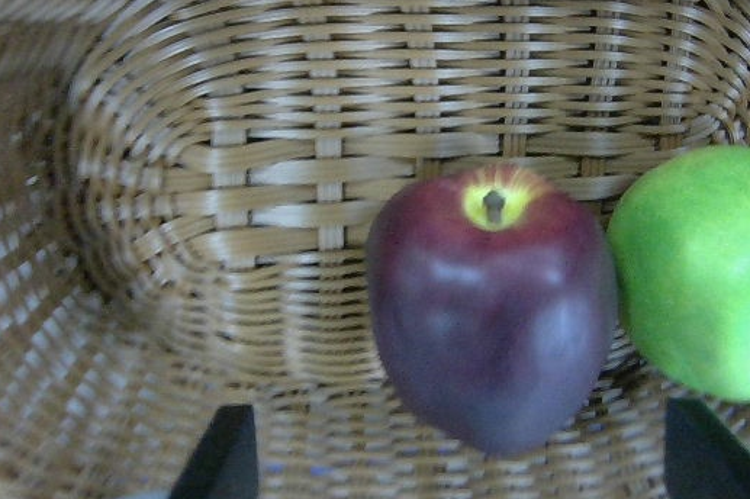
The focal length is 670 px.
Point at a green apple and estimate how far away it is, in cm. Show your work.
Location: (746, 267)
Edge pixels: (736, 147), (736, 402)
Size in pixels = 402 - 147 = 255 px
Actual size ≈ 8.1 cm
Distance = focal length × actual size / size in pixels = 670 × 8.1 / 255 = 21.3 cm
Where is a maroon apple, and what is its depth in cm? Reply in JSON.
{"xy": [489, 312], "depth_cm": 18.3}
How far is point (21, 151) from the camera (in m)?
0.209
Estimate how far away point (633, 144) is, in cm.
24.7
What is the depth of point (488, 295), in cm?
18.3
